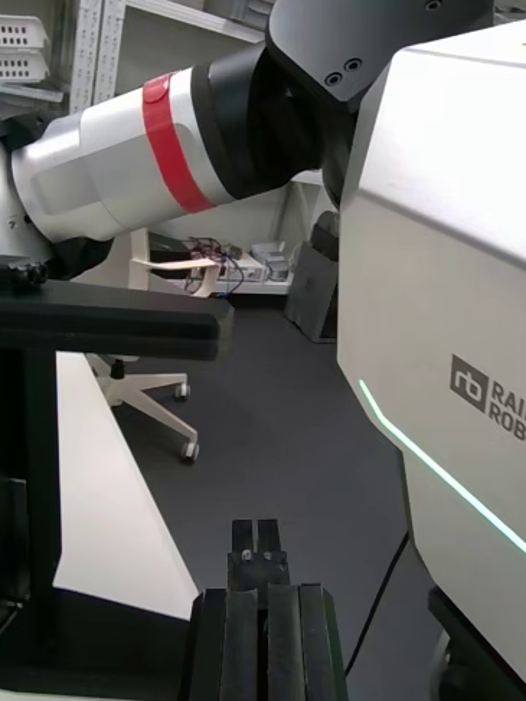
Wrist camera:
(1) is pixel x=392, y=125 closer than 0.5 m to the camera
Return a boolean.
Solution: True
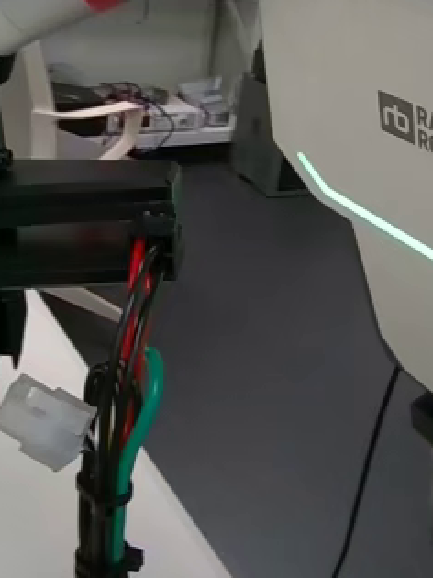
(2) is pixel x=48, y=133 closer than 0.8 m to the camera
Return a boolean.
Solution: False
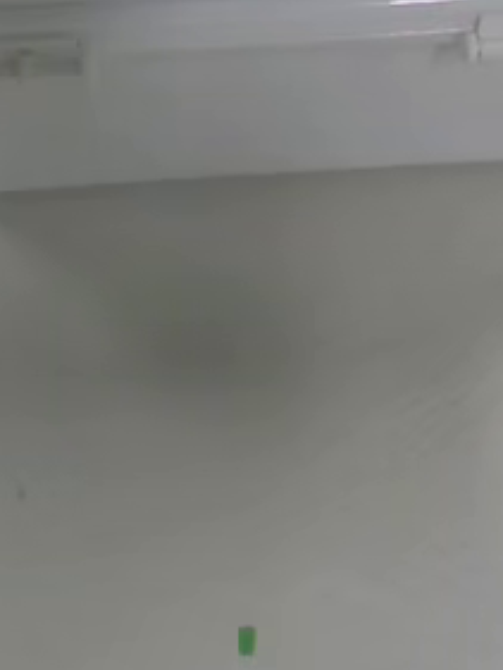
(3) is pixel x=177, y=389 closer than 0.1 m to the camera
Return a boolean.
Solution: False
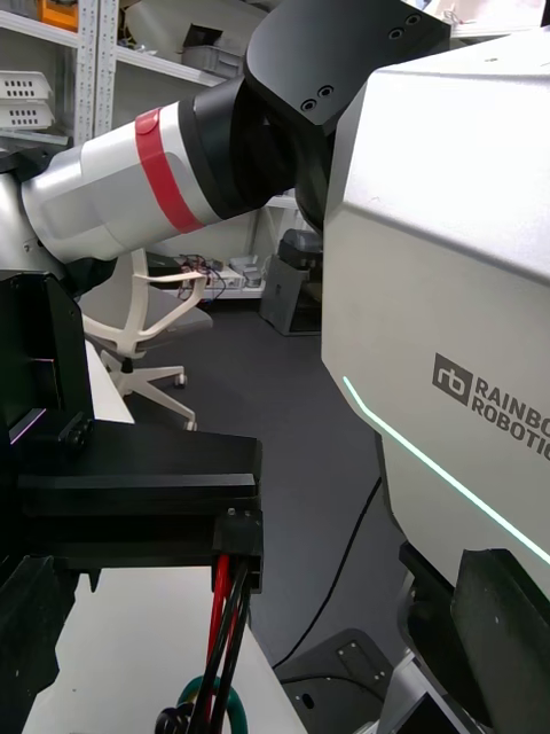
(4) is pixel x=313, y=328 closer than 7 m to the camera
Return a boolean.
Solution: True
